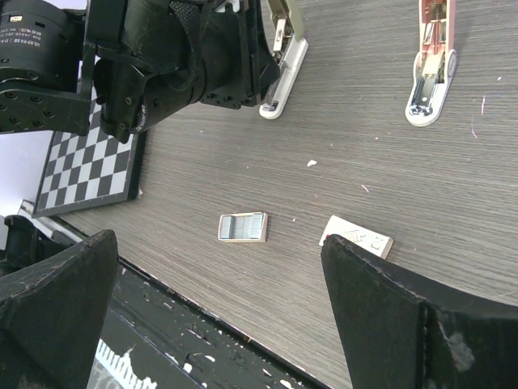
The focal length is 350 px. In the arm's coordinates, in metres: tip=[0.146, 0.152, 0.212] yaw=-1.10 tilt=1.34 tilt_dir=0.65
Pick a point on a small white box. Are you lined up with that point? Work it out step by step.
Small white box: at (369, 239)
Spot straight below the gripper: (366, 295)
Offset right in the image ≈ 0.014 m
Offset up in the image ≈ 0.042 m
Image right, in the arm's axes = (cos(yaw), sin(yaw)) = (cos(-1.10), sin(-1.10)) = (0.454, -0.891)
Image up, in the arm's axes = (-sin(yaw), cos(yaw)) = (0.891, 0.454)
Move = offset right * image right + offset up * image up = 0.014 * (0.454, -0.891) + 0.042 * (0.891, 0.454) = (0.044, 0.007) m
Target = tip + move = (0.146, 0.152) + (0.044, 0.007) = (0.190, 0.159) m
Distance to move = sqrt(0.044^2 + 0.007^2) = 0.045 m
Lined up (within 0.02 m)? 0.045 >= 0.02, so no
